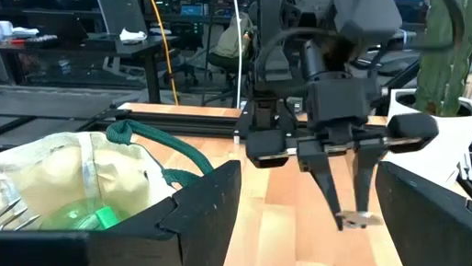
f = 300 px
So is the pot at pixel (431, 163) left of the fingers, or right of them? right
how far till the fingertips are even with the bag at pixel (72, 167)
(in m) 0.150
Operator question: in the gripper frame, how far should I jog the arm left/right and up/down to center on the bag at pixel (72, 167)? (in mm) 208 to the left; 81 down
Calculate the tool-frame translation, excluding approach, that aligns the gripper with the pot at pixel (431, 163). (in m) 0.225 to the right; 0.163 down
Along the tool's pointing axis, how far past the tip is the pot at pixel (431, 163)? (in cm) 31.6
